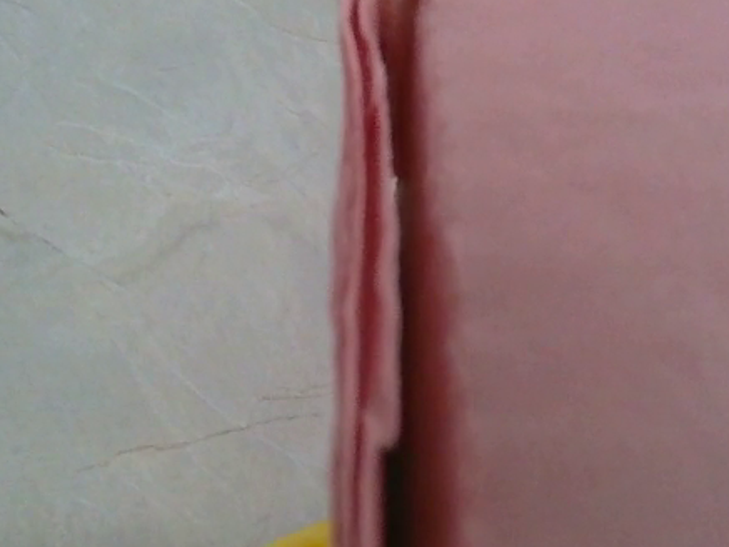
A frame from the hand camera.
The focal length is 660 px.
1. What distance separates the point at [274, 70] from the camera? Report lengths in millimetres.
The depth is 250 mm.
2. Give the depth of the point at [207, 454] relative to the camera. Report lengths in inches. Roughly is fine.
7 in, roughly.
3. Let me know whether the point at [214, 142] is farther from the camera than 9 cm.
yes
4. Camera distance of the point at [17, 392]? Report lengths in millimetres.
Close to 143 mm.
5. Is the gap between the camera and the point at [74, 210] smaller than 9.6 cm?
no
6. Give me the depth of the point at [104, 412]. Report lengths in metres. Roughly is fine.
0.15 m, roughly.
